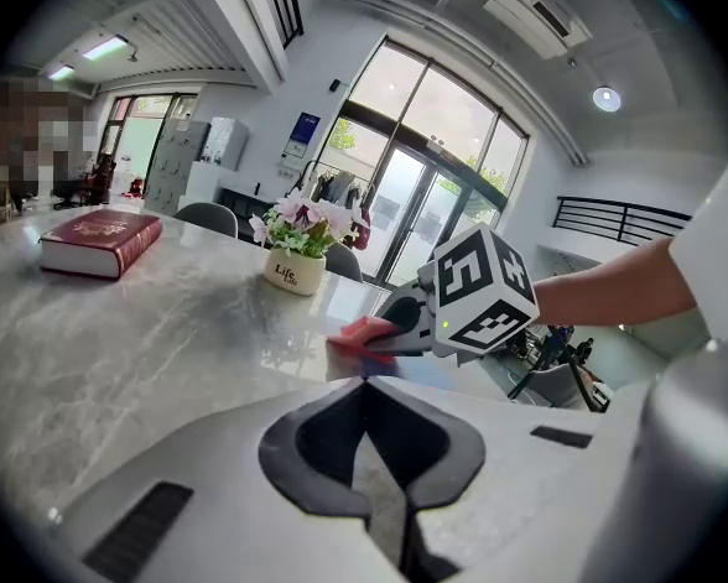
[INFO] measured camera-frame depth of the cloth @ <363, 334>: 22.1 cm
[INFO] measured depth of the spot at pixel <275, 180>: 238.2 cm
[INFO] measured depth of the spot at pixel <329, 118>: 214.3 cm
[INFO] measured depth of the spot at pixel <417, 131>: 257.4 cm
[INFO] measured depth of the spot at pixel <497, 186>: 301.0 cm
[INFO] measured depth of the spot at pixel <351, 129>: 250.3 cm
